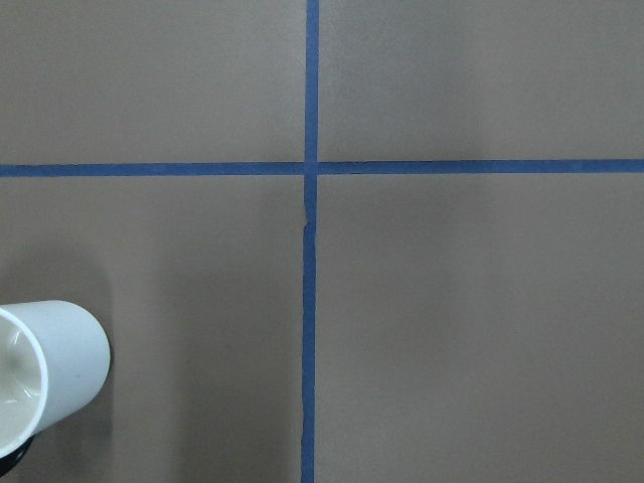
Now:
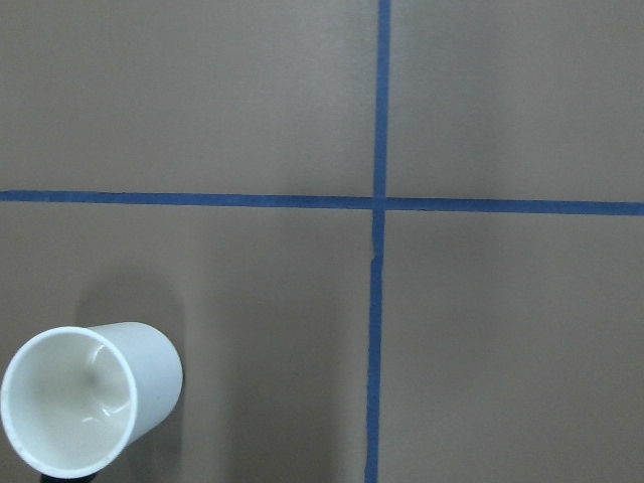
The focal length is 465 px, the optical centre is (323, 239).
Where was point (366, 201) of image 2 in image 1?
[297, 166]
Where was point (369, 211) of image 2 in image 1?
[301, 177]
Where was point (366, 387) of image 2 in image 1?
[301, 358]
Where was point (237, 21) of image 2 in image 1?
out of view
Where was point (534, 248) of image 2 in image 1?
[468, 210]
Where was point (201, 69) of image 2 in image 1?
[121, 31]
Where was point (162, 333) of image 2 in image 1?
[86, 310]
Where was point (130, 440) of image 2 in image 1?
[45, 421]
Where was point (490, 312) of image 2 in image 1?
[424, 276]
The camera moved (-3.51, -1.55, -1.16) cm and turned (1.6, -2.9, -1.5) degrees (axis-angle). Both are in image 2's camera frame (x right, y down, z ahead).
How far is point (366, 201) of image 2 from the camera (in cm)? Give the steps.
In image 1: (297, 166)
Lens distortion: small
With the camera's turn undone = (297, 166) rotated by (-1.6, 2.9, 1.5) degrees = (322, 179)
Shift in x = 322 - 366 = -44 px
Pixels from centre = 322 - 323 = -1 px
Depth = (focal length * move right - pixels from centre * move ahead) / shift = (465 * (-3.51) - (-1) * (-1.16)) / (-44) = (-1632.15 - 1.16) / (-44) = -1633.31 / (-44) = 37.1 cm
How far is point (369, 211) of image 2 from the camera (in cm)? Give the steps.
In image 1: (301, 177)
Lens distortion: small
With the camera's turn undone = (301, 177) rotated by (-1.6, 2.9, 1.5) degrees = (326, 190)
Shift in x = 326 - 369 = -43 px
Pixels from centre = 326 - 323 = 3 px
Depth = (focal length * move right - pixels from centre * move ahead) / shift = (465 * (-3.51) - 3 * (-1.16)) / (-43) = (-1632.15 - (-3.48)) / (-43) = -1628.67 / (-43) = 37.9 cm
